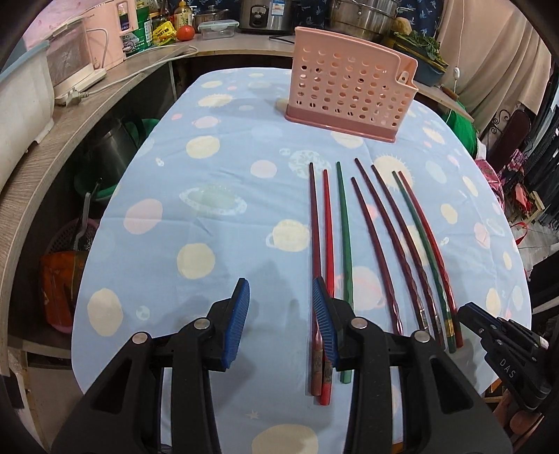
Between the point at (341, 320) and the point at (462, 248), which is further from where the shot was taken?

The point at (462, 248) lies farther out.

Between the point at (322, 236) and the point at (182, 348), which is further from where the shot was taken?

The point at (322, 236) lies farther out.

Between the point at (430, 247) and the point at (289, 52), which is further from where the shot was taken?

The point at (289, 52) lies farther out.

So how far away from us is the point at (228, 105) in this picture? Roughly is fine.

Looks like 314 mm.

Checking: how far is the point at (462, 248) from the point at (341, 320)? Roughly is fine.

About 247 mm.

